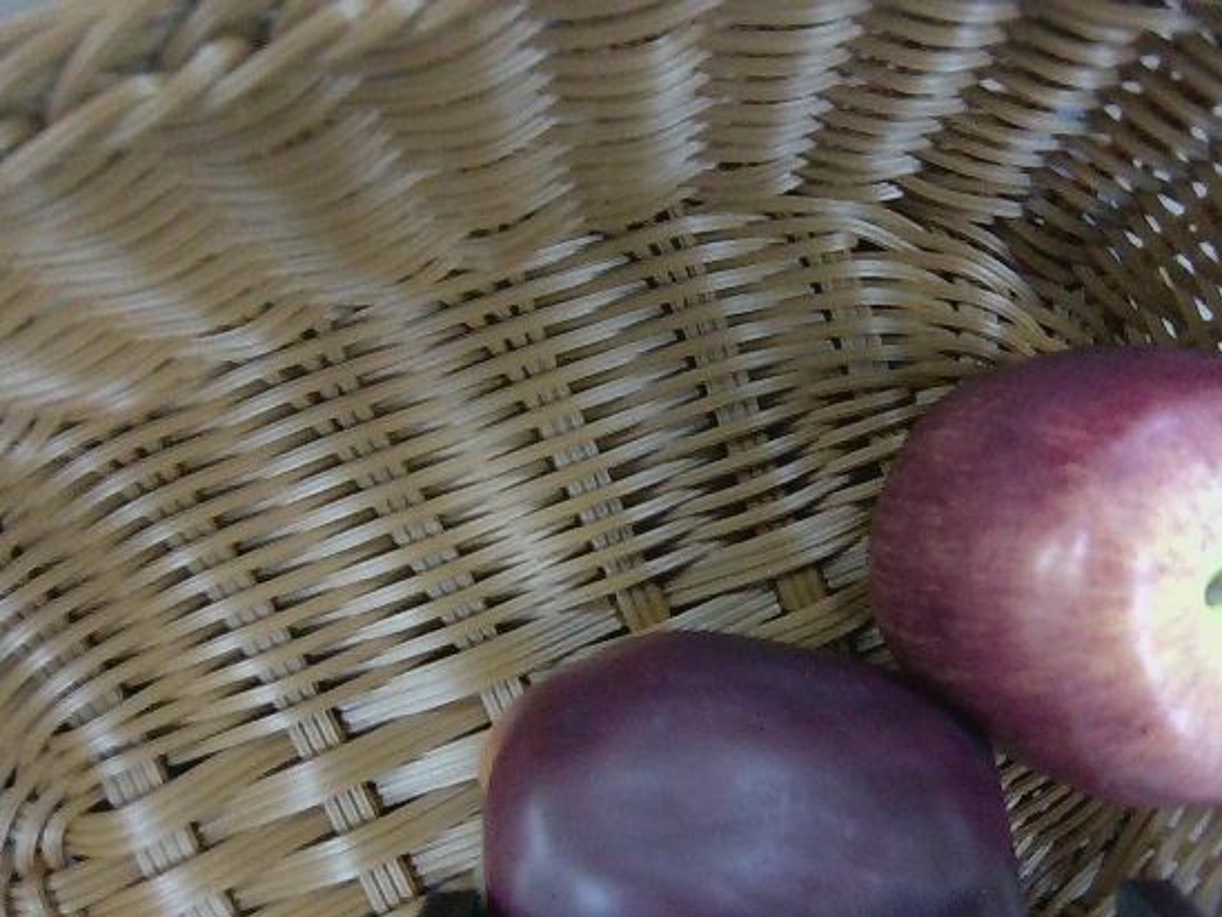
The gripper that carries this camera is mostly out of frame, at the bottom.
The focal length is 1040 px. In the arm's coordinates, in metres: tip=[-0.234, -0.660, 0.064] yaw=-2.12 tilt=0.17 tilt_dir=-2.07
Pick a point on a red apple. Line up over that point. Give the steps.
Red apple: at (1145, 557)
Spot straight below the gripper: (793, 906)
Error right in the picture ≈ 0.051 m
Error up in the picture ≈ 0.054 m
Picture right, in the arm's axes = (cos(yaw), sin(yaw)) = (cos(-2.12), sin(-2.12)) = (-0.522, -0.853)
Picture up, in the arm's axes = (-sin(yaw), cos(yaw)) = (0.853, -0.522)
Move = error right × picture right + error up × picture up = 0.051 × (-0.522, -0.853) + 0.054 × (0.853, -0.522) = (0.019, -0.072) m
New position = tip + move = (-0.234, -0.660) + (0.019, -0.072) = (-0.215, -0.732) m
Distance to move = √(0.019² + (-0.072)²) = 0.074 m
Lined up to begin with (within 0.02 m)? 0.074 ≥ 0.02, so no
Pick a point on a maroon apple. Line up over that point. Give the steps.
Maroon apple: at (749, 855)
Spot straight below the gripper: (793, 906)
Error right in the picture ≈ -0.009 m
Error up in the picture ≈ 0.015 m
Picture right, in the arm's axes = (cos(yaw), sin(yaw)) = (cos(-2.12), sin(-2.12)) = (-0.522, -0.853)
Picture up, in the arm's axes = (-sin(yaw), cos(yaw)) = (0.853, -0.522)
Move = error right × picture right + error up × picture up = -0.009 × (-0.522, -0.853) + 0.015 × (0.853, -0.522) = (0.017, 0.000) m
New position = tip + move = (-0.234, -0.660) + (0.017, 0.000) = (-0.217, -0.660) m
Distance to move = √(0.017² + 0.000²) = 0.017 m
Lined up to begin with (within 0.02 m)? 0.017 < 0.02, so yes
